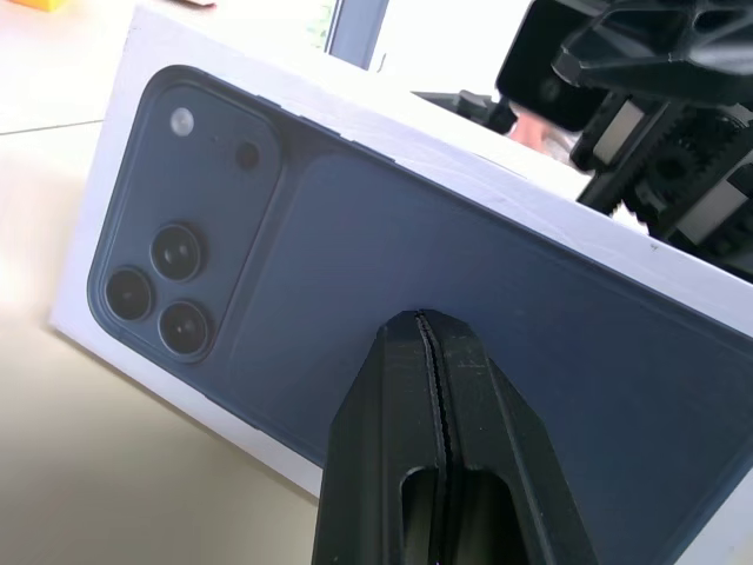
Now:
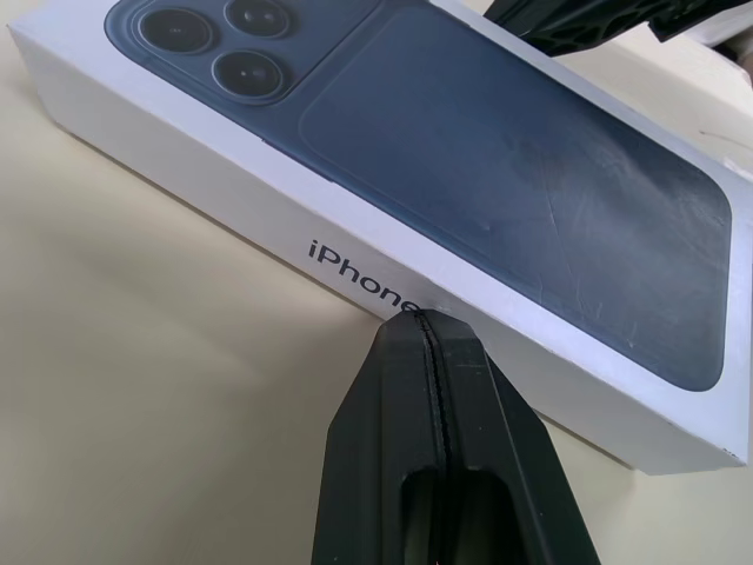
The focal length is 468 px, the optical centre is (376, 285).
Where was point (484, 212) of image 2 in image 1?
hidden
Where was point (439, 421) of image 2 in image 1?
on the gripper
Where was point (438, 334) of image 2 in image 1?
on the gripper
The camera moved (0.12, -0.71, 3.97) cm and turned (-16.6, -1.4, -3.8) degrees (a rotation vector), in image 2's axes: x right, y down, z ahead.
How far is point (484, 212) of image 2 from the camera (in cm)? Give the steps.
Same point in image 1: hidden, so can't triangulate
Depth: about 9.8 cm
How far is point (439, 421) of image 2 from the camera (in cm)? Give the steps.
Same point in image 1: it moves with the camera, so can't triangulate
Depth: about 6.3 cm
